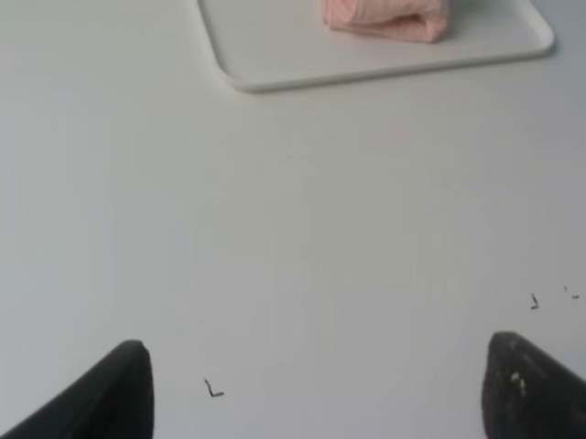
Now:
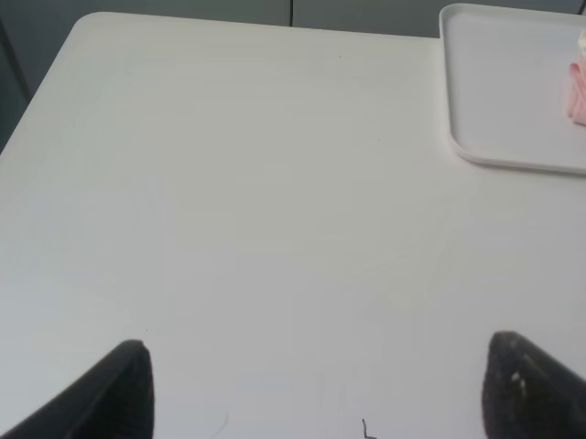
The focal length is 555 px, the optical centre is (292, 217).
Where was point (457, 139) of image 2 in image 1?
[227, 71]
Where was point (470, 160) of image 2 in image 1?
[245, 89]
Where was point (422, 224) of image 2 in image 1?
[215, 166]
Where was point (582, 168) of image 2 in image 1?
[347, 72]
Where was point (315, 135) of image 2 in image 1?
[76, 99]
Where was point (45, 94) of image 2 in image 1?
out of view
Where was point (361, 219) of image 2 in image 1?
[152, 179]
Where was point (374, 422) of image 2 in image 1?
[217, 378]
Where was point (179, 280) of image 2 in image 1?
out of view
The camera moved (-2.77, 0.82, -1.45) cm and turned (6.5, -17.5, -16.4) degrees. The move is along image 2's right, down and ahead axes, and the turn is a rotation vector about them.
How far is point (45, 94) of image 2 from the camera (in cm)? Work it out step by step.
Same point in image 1: out of view, so can't triangulate
Depth ≈ 55.5 cm
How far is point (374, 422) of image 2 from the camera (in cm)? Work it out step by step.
Same point in image 1: (217, 378)
Lens distortion: small
With the camera's turn undone = (217, 378) rotated by (-6.5, 17.5, 16.4) degrees = (333, 443)
Shift in x = 333 − 374 = -41 px
Pixels from centre = 333 − 292 = 41 px
Depth = (focal length × move right − pixels from centre × move ahead) / shift = (555 × (-2.77) − 41 × (-1.45)) / (-41) = (-1537.35 − (-59.45)) / (-41) = -1477.9 / (-41) = 36.0 cm
